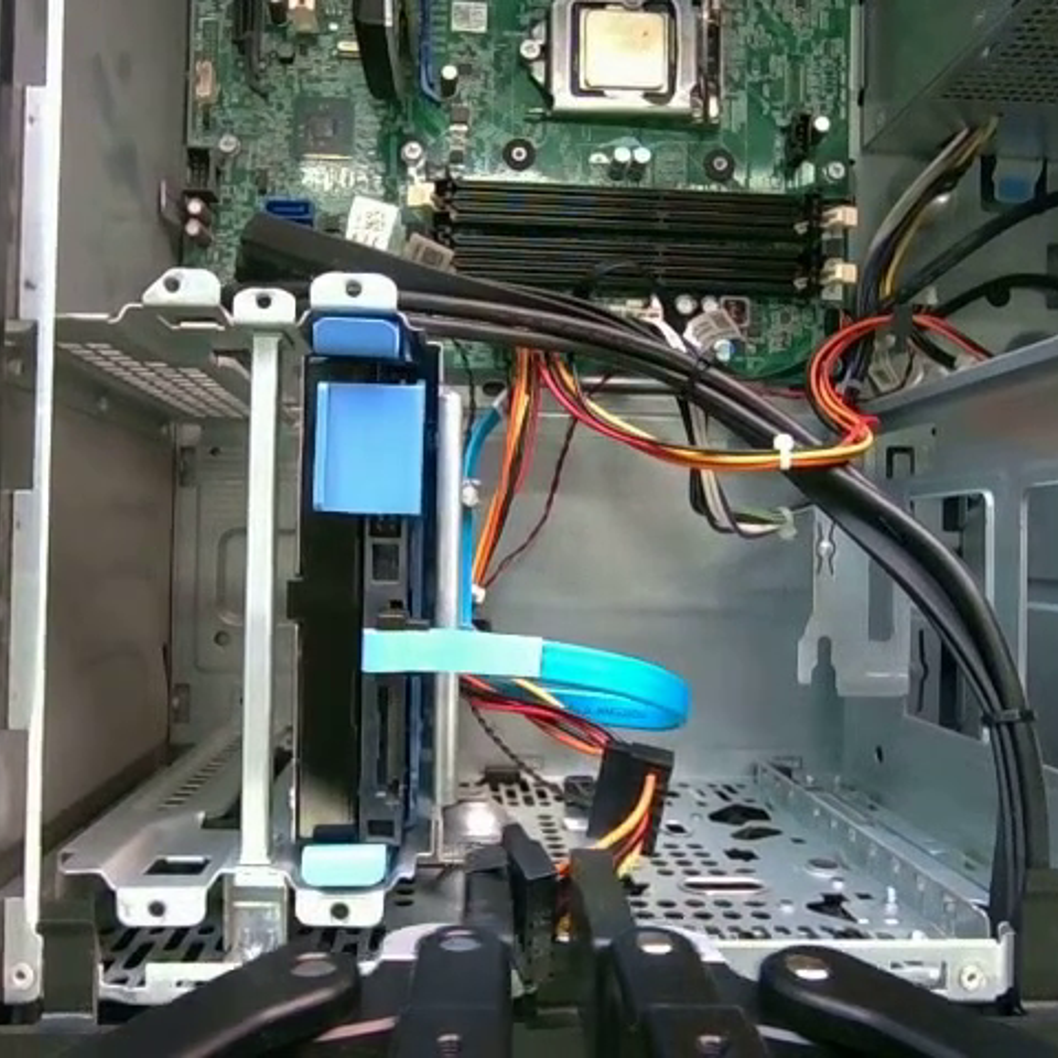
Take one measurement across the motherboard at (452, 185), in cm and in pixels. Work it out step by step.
Physical span ≈ 24.2 cm
Endpoints: (189, 182), (848, 191)
Span in the image = √((848 − 189)² + (191 − 182)²) = 659 px
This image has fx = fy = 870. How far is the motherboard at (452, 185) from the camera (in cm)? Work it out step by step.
Distance from the camera = focal length × physical span ÷ span in the image = 870 × 24.2 ÷ 659 = 31.9 cm
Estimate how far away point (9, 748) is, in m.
0.162
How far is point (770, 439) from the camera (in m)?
0.251
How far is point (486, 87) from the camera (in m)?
0.320
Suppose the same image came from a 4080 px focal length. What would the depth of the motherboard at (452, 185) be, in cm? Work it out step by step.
Distance from the camera = focal length × physical span ÷ span in the image = 4080 × 24.2 ÷ 659 = 149.8 cm
